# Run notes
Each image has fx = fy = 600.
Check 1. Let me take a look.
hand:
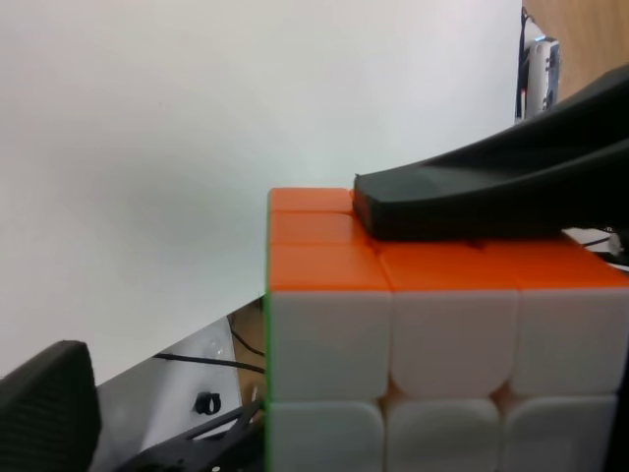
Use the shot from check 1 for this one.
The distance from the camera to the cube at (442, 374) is 88 millimeters.
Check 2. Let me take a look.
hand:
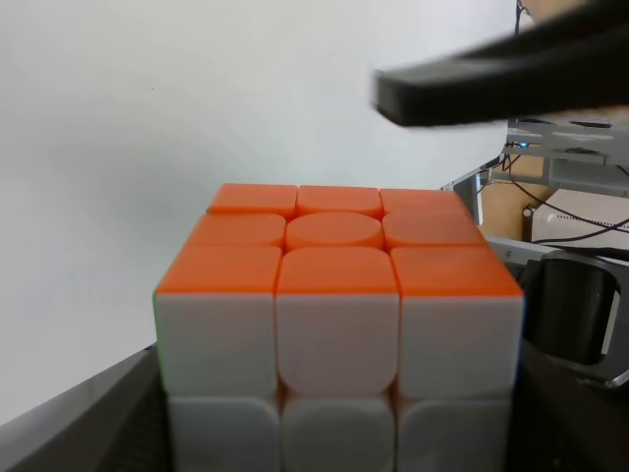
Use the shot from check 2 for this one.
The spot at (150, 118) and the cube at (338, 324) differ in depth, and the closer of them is the cube at (338, 324).
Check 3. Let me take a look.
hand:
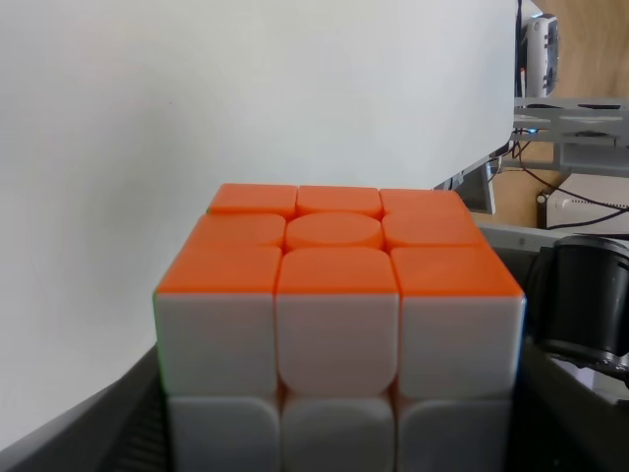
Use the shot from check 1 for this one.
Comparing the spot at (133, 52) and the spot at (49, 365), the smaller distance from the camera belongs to the spot at (49, 365).
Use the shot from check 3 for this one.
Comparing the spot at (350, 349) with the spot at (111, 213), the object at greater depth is the spot at (111, 213).
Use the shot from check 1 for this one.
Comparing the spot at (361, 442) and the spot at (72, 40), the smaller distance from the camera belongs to the spot at (361, 442).
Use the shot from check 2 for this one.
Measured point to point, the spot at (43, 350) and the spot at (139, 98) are 151 millimeters apart.
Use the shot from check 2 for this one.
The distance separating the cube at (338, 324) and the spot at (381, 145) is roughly 496 millimeters.
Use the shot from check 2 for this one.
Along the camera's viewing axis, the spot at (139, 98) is 350 millimeters out.
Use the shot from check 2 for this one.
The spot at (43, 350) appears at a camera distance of 334 millimeters.
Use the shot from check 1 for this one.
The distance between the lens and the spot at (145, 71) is 349 millimeters.
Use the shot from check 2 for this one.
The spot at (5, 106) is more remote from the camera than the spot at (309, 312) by 209 millimeters.
